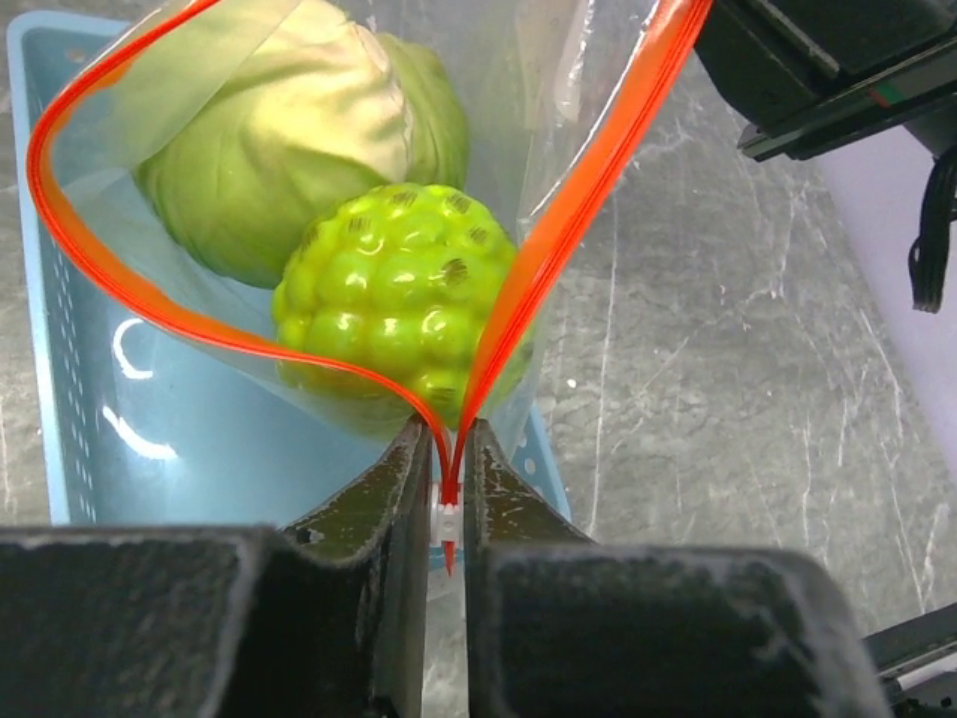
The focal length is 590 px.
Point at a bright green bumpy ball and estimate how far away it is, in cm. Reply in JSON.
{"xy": [391, 284], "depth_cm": 15.3}
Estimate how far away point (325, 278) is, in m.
0.158
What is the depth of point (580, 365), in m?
0.441
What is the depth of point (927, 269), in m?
0.175
